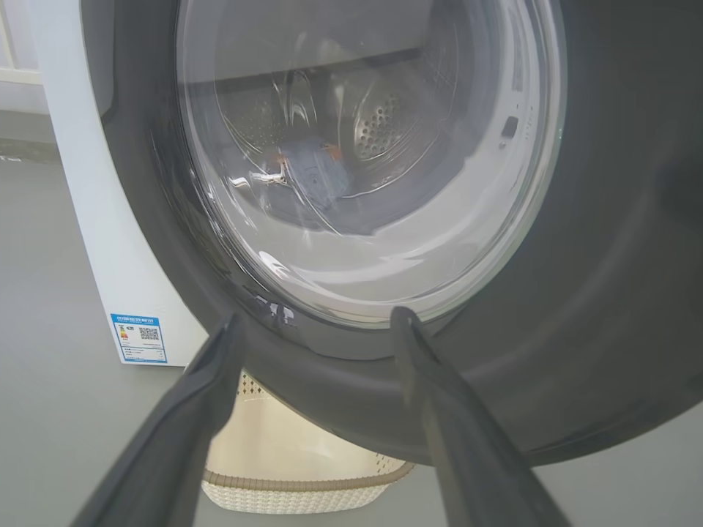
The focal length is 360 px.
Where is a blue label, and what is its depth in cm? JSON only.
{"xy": [139, 339], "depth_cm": 52.6}
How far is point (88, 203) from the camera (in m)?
0.398
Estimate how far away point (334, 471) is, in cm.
49.5
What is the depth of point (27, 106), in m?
1.005
